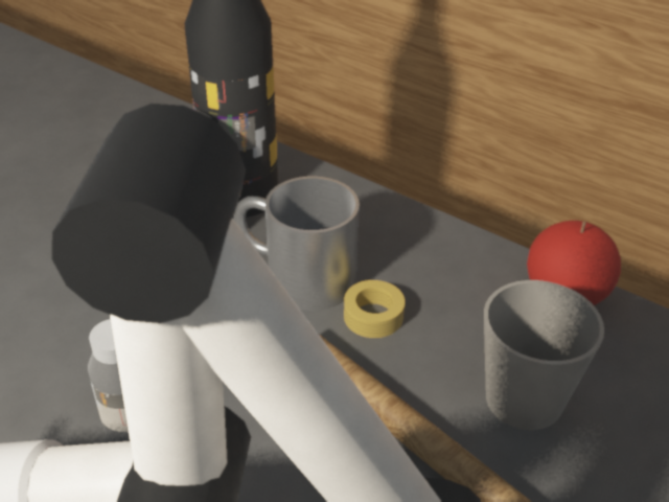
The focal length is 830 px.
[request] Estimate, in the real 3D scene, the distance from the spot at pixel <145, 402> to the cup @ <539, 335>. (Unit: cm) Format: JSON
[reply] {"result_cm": 38.9}
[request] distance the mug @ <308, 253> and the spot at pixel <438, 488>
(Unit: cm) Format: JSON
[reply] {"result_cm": 28.6}
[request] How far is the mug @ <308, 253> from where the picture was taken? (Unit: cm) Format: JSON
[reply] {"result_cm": 67.2}
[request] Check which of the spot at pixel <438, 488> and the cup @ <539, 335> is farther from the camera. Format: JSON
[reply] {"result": "cup @ <539, 335>"}
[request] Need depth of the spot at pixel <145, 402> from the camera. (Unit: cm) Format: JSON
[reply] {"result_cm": 32.7}
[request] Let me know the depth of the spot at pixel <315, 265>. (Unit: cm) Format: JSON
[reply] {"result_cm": 68.0}
